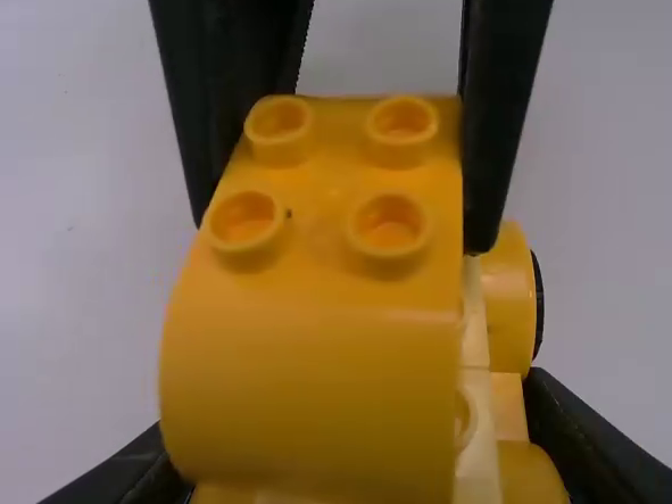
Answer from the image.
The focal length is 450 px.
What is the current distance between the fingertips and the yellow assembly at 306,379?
54mm
